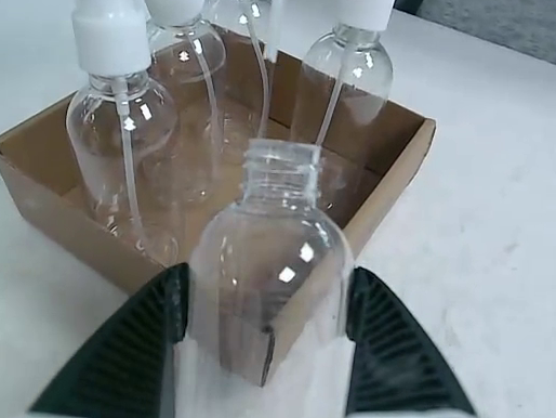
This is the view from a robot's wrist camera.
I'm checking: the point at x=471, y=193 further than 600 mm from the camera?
no
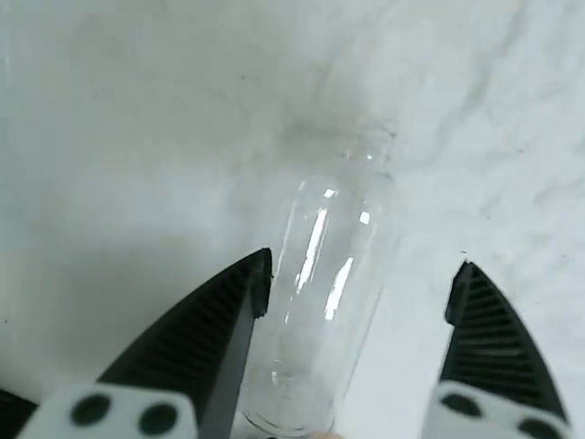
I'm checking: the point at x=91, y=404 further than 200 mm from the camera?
no
